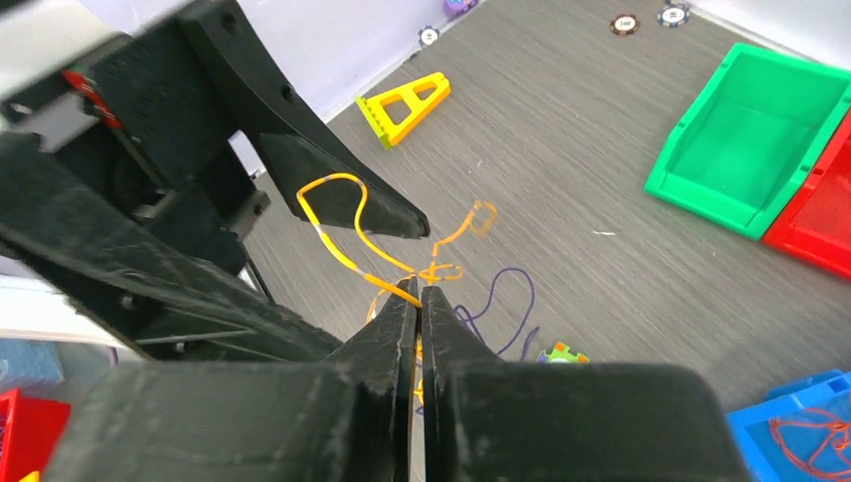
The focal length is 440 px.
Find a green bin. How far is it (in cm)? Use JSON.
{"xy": [752, 133], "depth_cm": 50.2}
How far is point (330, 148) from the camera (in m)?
0.179
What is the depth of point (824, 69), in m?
0.433
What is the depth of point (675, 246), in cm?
47.7
